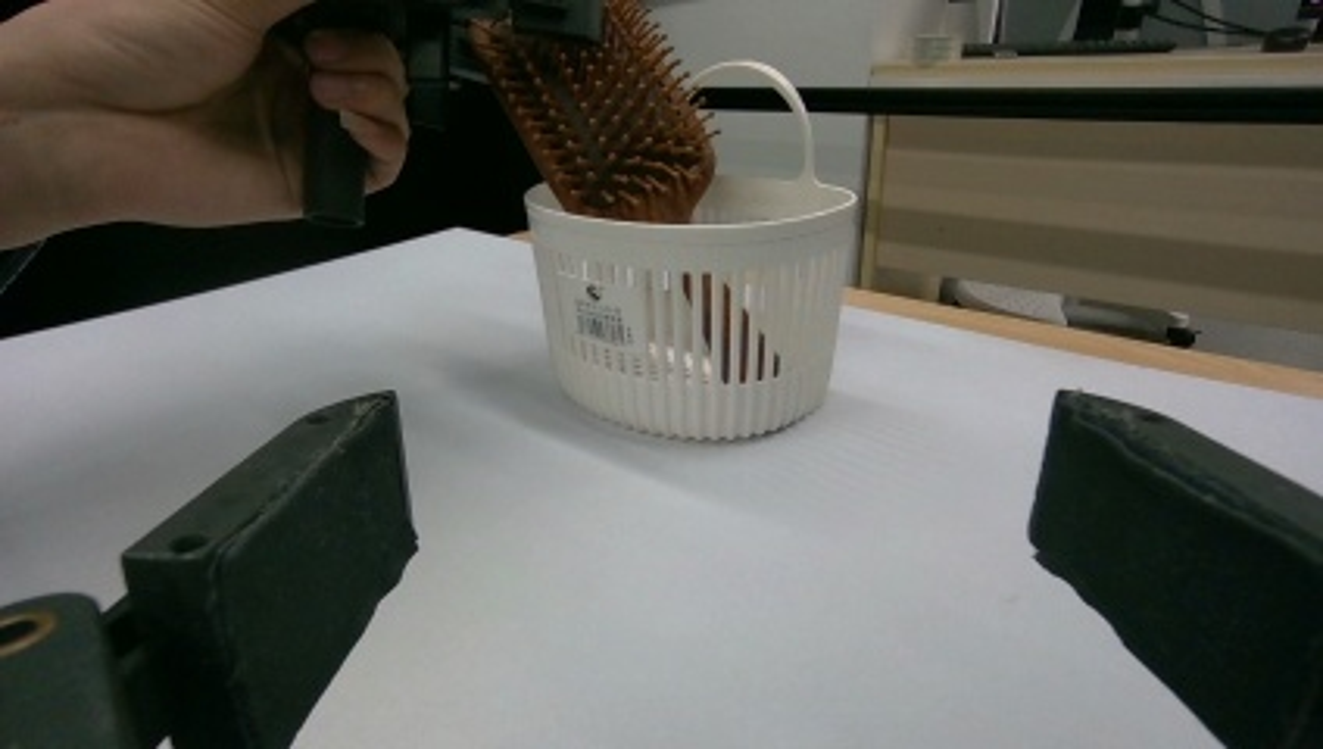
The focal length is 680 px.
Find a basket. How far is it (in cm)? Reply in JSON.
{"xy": [691, 307], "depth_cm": 27.7}
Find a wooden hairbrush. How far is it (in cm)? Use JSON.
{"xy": [610, 120], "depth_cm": 32.3}
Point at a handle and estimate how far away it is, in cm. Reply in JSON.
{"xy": [750, 67], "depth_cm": 32.6}
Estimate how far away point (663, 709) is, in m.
0.18
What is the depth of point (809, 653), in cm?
20.1
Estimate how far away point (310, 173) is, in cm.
28.7
